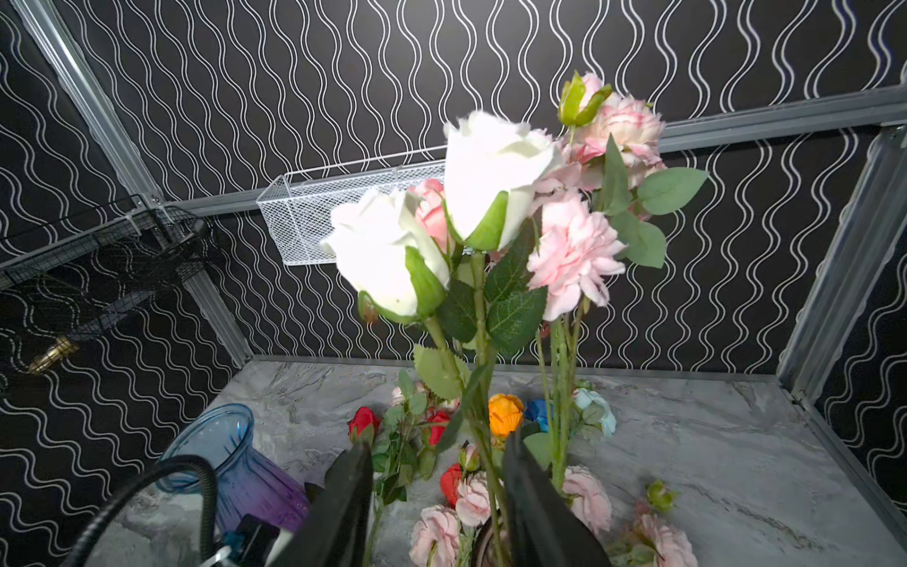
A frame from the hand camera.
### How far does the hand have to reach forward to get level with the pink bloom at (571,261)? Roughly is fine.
About 86 millimetres.

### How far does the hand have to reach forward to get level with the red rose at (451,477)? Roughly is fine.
About 213 millimetres.

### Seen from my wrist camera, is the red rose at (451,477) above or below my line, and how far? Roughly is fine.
Down by 346 millimetres.

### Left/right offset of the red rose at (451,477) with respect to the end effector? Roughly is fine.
Right by 24 millimetres.

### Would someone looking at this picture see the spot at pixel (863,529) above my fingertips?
No.

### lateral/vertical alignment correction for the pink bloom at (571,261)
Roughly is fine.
Right by 71 millimetres, then up by 20 millimetres.

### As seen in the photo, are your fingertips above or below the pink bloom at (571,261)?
Below.

